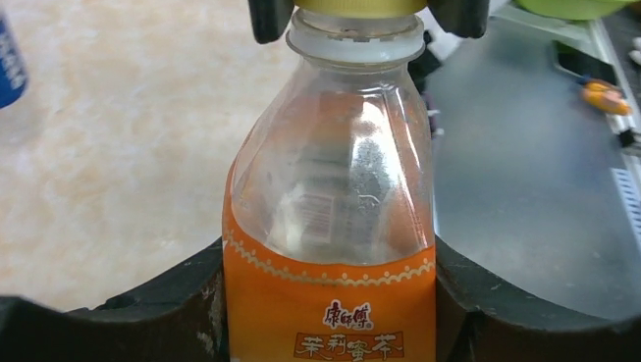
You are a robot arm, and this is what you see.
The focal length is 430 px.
Relative to the camera, is the spot at pixel [495, 49] farther off than the spot at pixel [518, 275]? Answer yes or no.
=> Yes
Relative to the camera, is the spot at pixel [316, 344] farther off than the spot at pixel [500, 157]? Answer yes or no.
=> No
Relative to the camera, is the spot at pixel [240, 41] farther off than the spot at pixel [409, 305]? Answer yes or no.
=> Yes
How far away does the spot at pixel [216, 308] sit from the point where this was shot in millimeters?
=> 85
Estimate how far the spot at pixel [216, 308] lies from the spot at pixel [409, 305] in the physical scene. [millimeters]
=> 40
How far are the spot at pixel [316, 344] and the spot at pixel [500, 157] from each other in millimeters?
=> 563
